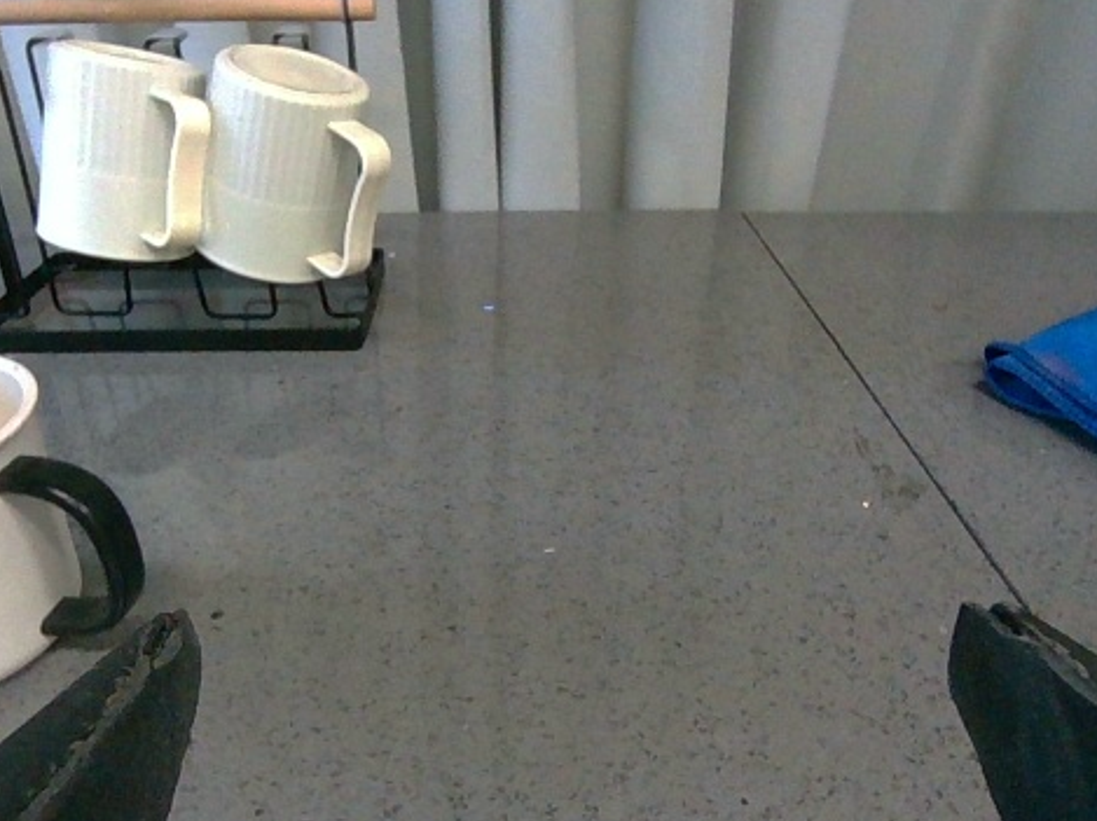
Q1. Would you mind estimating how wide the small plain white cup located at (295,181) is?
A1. about 8.5 cm

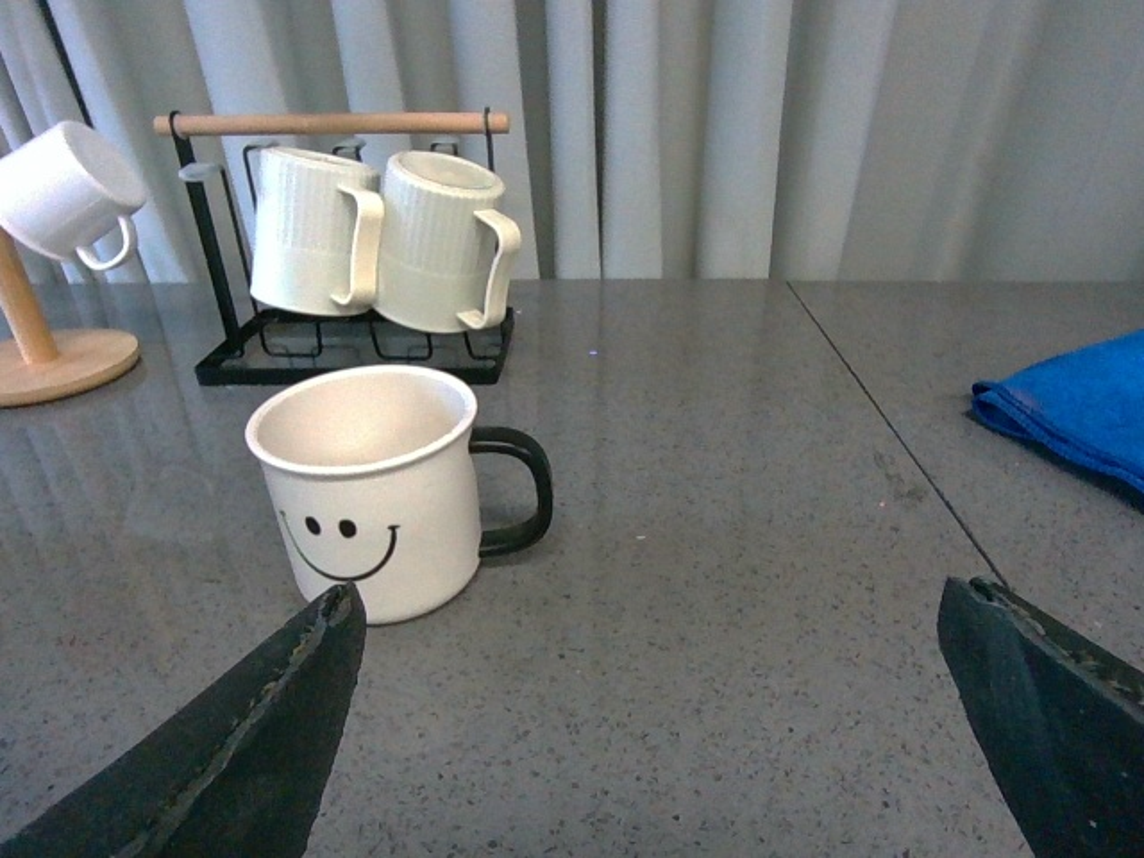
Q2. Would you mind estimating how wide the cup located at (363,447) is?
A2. about 11.1 cm

